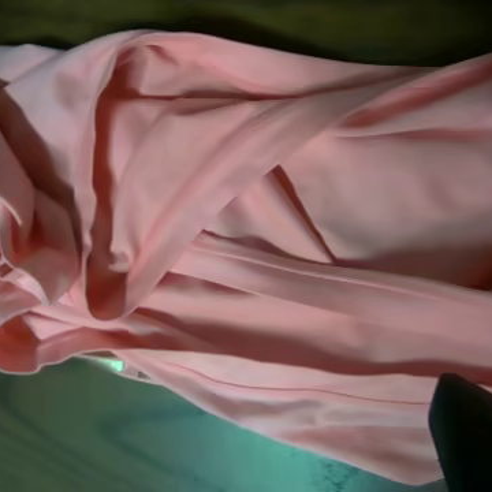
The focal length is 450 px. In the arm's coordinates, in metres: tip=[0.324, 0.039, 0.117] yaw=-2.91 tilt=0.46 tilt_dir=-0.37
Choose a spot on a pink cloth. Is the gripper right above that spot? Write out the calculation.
Pink cloth: at (268, 219)
Spot straight below the gripper: (308, 282)
Error right in the image ≈ -0.019 m
Error up in the image ≈ 0.027 m
Image right, in the arm's axes = (cos(yaw), sin(yaw)) = (cos(-2.91), sin(-2.91)) = (-0.973, -0.230)
Image up, in the arm's axes = (-sin(yaw), cos(yaw)) = (0.230, -0.973)
Move = error right × image right + error up × image up = -0.019 × (-0.973, -0.230) + 0.027 × (0.230, -0.973) = (0.025, -0.022) m
Target = tip + move = (0.324, 0.039) + (0.025, -0.022) = (0.349, 0.017) m
Length of the move = √(0.025² + (-0.022)²) = 0.033 m
Lined up (within 0.02 m)? 0.033 ≥ 0.02, so no
